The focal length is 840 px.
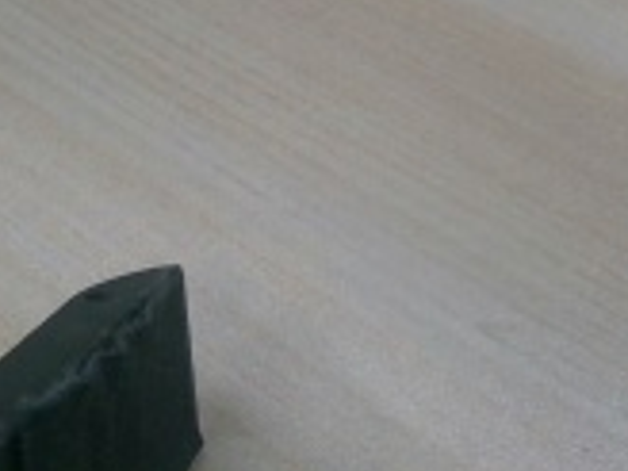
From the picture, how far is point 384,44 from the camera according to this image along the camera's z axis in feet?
0.449

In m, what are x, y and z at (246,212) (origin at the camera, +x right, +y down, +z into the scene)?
(-0.009, -0.003, 0.124)

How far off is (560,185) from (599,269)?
1.5 centimetres

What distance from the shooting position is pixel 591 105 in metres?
0.126

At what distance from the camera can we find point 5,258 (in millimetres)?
126

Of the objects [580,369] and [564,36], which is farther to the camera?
[564,36]

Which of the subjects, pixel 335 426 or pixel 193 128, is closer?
pixel 335 426

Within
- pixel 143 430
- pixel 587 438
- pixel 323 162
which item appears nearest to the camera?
pixel 143 430

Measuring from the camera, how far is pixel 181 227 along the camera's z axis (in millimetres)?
124

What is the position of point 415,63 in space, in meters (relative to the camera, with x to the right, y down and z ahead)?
(0.017, -0.028, 0.134)

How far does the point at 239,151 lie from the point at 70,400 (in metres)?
0.067

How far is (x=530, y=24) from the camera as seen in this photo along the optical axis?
0.443 ft

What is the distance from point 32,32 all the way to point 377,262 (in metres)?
0.073

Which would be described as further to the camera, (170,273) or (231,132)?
(231,132)

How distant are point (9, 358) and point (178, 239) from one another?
5.2 centimetres

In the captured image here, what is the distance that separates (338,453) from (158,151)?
55mm

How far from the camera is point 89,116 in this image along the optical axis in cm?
13.7

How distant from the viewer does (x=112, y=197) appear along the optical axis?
5.05 inches

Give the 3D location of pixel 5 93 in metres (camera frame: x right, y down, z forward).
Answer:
(-0.048, -0.022, 0.141)

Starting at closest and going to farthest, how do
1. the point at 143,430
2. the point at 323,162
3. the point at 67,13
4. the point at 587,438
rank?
the point at 143,430
the point at 587,438
the point at 323,162
the point at 67,13

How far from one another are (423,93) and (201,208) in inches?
1.51

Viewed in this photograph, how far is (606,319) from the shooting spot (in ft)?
0.355

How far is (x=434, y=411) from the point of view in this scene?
106 millimetres
